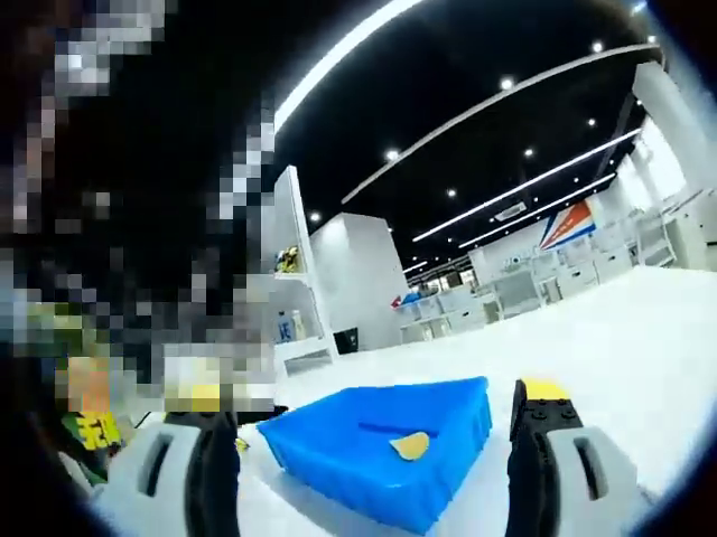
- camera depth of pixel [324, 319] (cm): 128.9
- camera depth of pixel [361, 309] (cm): 281.3
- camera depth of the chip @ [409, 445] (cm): 21.2
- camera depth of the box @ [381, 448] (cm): 23.7
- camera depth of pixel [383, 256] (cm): 357.8
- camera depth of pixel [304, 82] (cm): 125.4
